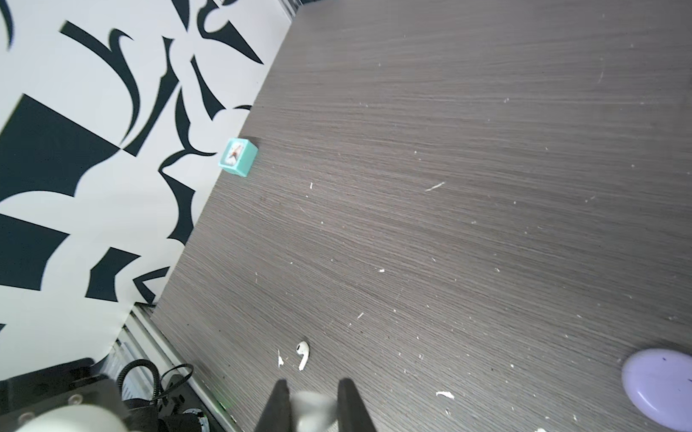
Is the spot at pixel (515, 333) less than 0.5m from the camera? yes
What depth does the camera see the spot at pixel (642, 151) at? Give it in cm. 29.5cm
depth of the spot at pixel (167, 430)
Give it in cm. 29.6cm
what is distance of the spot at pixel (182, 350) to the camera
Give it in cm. 45.0cm
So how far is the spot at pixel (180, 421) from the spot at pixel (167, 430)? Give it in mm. 28mm
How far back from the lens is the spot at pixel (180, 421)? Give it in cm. 32.3cm
